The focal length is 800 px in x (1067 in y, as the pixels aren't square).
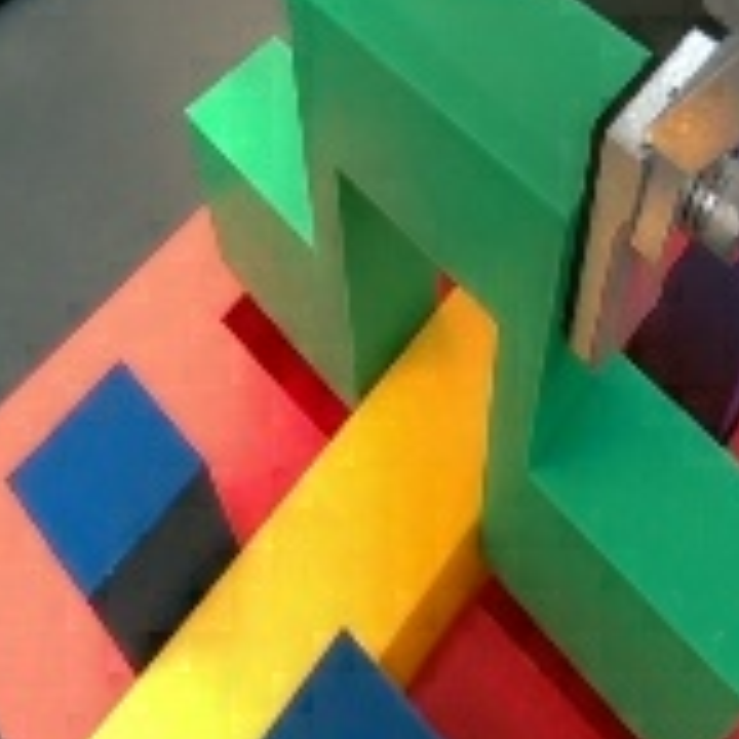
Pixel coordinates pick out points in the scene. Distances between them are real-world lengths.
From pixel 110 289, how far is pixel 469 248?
0.752 feet

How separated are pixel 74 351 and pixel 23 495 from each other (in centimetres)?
9.1

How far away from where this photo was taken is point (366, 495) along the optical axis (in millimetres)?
188

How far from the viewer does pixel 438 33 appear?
13.3cm

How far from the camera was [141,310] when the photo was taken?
0.256 m

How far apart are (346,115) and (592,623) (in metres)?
0.095

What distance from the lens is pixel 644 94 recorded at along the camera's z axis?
0.107 m

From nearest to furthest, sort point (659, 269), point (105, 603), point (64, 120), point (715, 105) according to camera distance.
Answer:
point (715, 105), point (659, 269), point (105, 603), point (64, 120)

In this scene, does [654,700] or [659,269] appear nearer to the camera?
[659,269]

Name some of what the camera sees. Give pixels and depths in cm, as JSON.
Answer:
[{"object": "yellow bar", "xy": [315, 603], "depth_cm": 17.8}, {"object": "blue block", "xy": [120, 495], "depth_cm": 16.4}]

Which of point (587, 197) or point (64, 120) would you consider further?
point (64, 120)

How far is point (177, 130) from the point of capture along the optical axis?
0.368m

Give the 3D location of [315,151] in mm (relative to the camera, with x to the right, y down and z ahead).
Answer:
(-11, -34, 166)

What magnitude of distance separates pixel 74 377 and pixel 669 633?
0.591 feet

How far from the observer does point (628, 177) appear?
10.6 centimetres

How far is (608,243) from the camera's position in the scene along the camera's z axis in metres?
0.114

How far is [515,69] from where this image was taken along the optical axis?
128 mm

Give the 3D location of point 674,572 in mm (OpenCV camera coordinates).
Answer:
(58, 29, 150)
